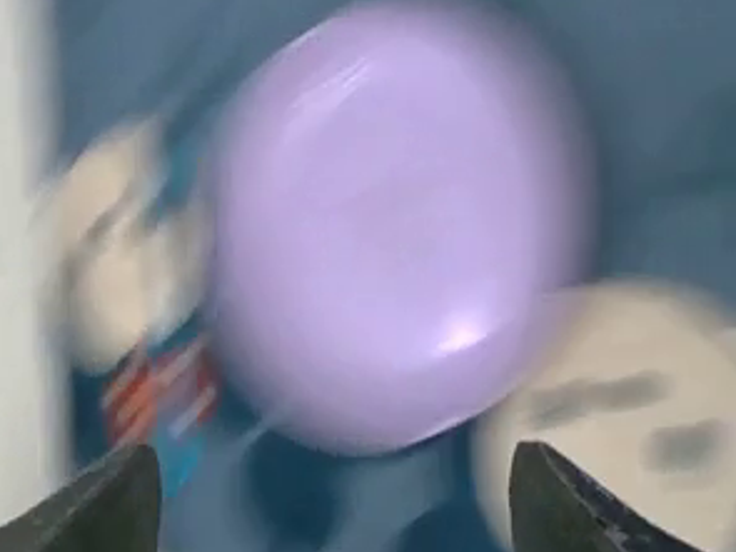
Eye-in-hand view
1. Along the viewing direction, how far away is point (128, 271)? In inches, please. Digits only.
22.4
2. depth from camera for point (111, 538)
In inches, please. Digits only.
4.5
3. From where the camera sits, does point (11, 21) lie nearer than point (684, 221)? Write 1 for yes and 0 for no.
0
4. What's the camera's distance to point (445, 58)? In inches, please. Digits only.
17.3
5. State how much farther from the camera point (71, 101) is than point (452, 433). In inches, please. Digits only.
5.8
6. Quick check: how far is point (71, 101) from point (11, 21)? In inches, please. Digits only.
3.1
